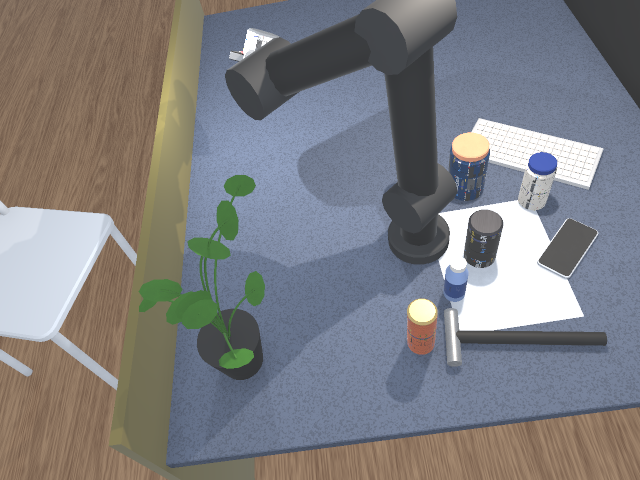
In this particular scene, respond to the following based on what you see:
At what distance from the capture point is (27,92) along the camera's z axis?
2.948 meters

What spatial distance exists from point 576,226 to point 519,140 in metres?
0.272

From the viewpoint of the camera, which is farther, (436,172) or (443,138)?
(443,138)

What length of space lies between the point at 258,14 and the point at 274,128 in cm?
60.2

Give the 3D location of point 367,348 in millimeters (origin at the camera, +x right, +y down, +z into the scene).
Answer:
(94, 215, 1024)

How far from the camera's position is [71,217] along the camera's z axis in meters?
1.666

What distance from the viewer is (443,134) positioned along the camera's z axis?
1.339m

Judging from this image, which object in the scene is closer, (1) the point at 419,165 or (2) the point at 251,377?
(1) the point at 419,165

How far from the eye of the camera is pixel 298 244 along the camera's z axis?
1198 millimetres

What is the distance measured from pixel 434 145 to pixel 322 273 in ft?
1.272

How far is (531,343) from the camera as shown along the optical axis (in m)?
0.968

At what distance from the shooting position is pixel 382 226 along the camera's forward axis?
1.194 meters

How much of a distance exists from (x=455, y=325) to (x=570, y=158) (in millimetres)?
527

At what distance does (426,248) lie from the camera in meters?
1.100

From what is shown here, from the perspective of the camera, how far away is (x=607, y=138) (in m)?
1.254

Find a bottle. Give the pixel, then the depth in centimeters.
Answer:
[456, 279], 99.1 centimeters

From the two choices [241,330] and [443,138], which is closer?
[241,330]

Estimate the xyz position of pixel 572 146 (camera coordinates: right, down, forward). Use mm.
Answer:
(603, -223, 1236)
